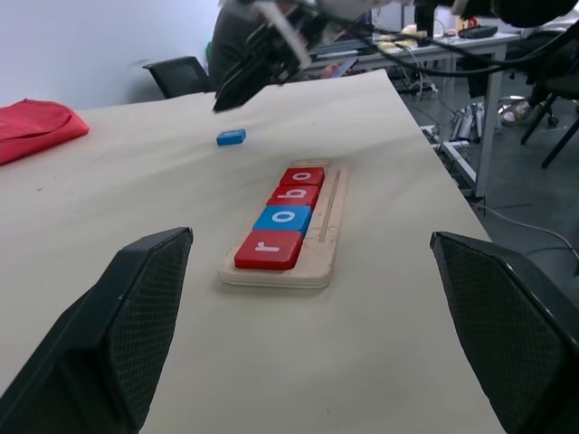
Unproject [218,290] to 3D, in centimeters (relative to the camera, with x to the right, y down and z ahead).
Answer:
(-3.8, 3.9, 18.9)

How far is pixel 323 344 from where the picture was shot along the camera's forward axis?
5.79 inches

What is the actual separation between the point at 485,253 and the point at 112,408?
0.08m

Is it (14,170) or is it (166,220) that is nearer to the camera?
(166,220)

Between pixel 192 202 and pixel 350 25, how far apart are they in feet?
0.67

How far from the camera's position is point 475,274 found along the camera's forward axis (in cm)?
8.0

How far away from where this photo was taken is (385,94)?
519 millimetres

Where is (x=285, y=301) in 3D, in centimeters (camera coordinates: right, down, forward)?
(-0.2, 4.1, 17.5)

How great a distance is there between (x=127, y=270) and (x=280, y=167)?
0.865 feet

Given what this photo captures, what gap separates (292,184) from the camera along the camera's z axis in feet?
0.89

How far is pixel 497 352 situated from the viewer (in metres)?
0.07

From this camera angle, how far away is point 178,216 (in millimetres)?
270

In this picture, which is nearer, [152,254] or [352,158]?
[152,254]

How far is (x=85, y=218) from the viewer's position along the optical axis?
294 millimetres

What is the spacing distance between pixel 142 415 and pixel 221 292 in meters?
0.12

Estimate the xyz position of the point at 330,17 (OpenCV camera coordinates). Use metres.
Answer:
(0.035, -0.170, 0.298)

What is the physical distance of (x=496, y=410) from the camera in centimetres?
7.2

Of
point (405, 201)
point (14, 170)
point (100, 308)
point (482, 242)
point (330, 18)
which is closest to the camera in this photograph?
point (100, 308)

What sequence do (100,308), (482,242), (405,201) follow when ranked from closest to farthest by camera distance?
(100,308) → (482,242) → (405,201)

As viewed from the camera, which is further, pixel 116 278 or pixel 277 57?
pixel 277 57

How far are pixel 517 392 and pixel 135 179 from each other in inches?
14.17

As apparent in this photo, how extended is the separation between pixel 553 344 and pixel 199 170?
0.33 metres

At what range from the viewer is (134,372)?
6.5cm
